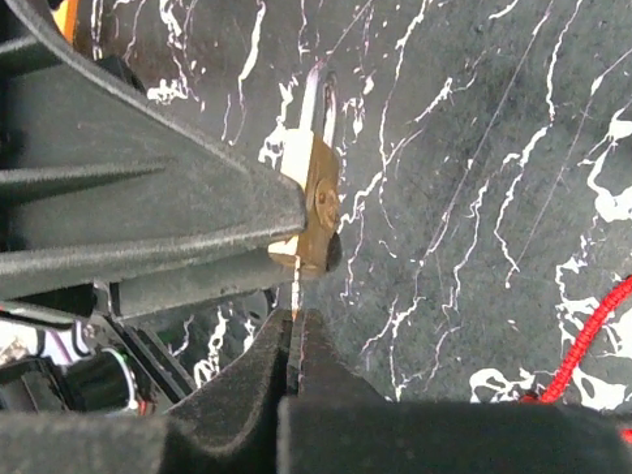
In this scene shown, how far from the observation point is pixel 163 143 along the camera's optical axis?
141 millimetres

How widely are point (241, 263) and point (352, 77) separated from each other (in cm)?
16.0

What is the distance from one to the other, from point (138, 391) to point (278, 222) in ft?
1.57

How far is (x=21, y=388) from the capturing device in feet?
1.56

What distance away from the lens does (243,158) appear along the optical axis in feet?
0.45

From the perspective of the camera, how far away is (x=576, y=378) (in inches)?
9.70

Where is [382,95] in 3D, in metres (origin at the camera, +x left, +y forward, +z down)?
(-0.034, 0.288, -0.072)

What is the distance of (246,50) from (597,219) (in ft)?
0.75

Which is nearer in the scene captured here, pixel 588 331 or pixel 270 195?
pixel 270 195

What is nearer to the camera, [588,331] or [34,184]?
[34,184]

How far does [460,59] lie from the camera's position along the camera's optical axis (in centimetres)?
25.5

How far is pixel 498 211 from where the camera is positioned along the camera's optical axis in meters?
0.26

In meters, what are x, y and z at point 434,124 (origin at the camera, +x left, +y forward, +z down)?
(-0.057, 0.271, -0.054)

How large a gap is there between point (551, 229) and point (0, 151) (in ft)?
0.68

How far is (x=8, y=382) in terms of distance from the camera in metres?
0.47

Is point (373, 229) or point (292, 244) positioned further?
point (373, 229)

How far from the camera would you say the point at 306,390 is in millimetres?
87

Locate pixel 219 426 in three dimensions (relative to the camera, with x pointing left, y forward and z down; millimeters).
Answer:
(12, 71, 24)

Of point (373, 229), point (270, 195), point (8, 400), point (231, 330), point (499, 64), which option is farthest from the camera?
point (8, 400)

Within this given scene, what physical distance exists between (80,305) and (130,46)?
0.33 metres

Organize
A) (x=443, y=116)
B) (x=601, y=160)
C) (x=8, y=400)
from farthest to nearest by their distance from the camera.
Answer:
(x=8, y=400)
(x=443, y=116)
(x=601, y=160)

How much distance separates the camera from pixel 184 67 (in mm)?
402

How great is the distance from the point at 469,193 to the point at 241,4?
187 mm
